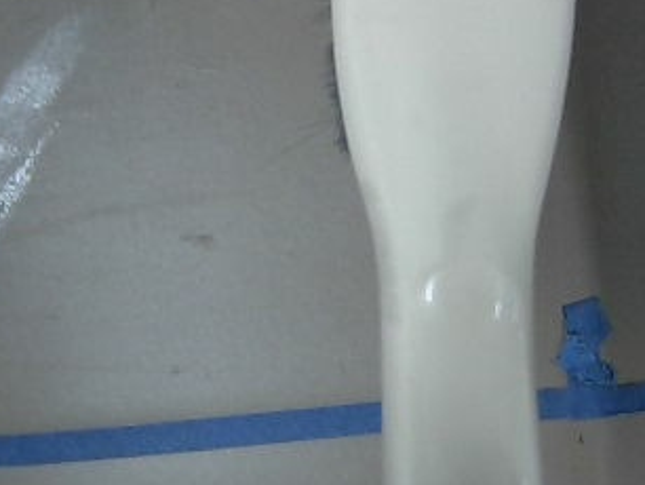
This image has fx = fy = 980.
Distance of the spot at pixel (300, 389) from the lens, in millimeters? 292
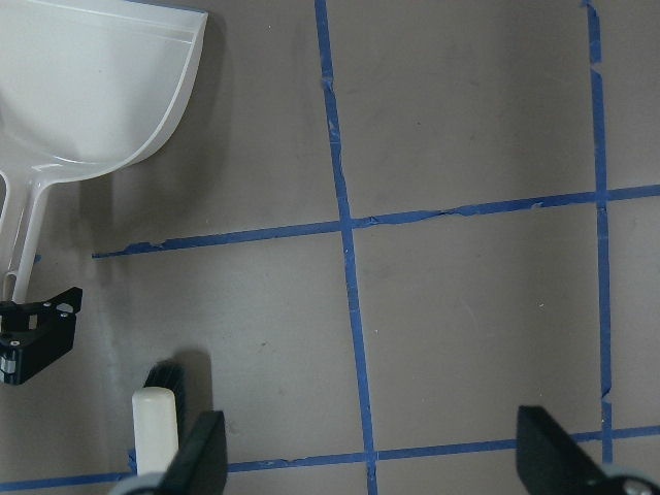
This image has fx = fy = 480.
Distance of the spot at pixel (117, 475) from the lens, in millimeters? 505
